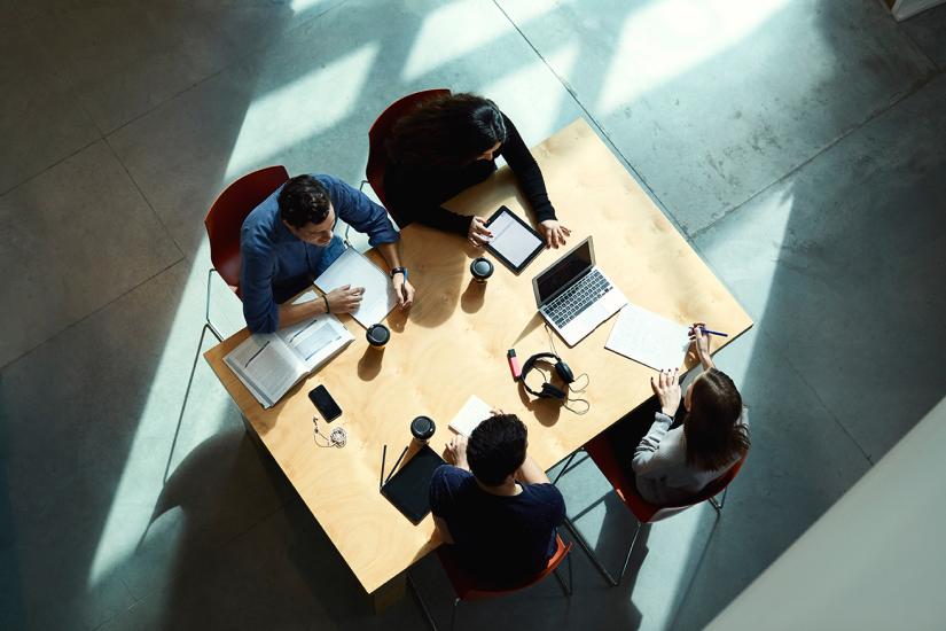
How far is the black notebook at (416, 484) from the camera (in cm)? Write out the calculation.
Edge pixels: (395, 508), (443, 460)
Actual size ≈ 23.0 cm
Size in the image = sqrt((443 - 395)^2 + (508 - 460)^2) = 68 px
Focal length ≈ 880 px
Depth = focal length * actual size / size in the image = 880 * 23.0 / 68 = 297.6 cm
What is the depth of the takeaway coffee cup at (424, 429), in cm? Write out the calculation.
Edge pixels: (422, 415), (422, 443)
Actual size ≈ 9.9 cm
Size in the image = 443 - 415 = 28 px
Depth = focal length * actual size / size in the image = 880 * 9.9 / 28 = 311.1 cm
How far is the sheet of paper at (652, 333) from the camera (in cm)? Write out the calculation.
Edge pixels: (613, 324), (686, 354)
Actual size ≈ 29.3 cm
Size in the image = sqrt((686 - 613)^2 + (354 - 324)^2) = 79 px
Depth = focal length * actual size / size in the image = 880 * 29.3 / 79 = 326.4 cm
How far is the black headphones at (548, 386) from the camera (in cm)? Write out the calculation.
Edge pixels: (517, 378), (574, 378)
Actual size ≈ 20.5 cm
Size in the image = 574 - 517 = 57 px
Depth = focal length * actual size / size in the image = 880 * 20.5 / 57 = 316.5 cm
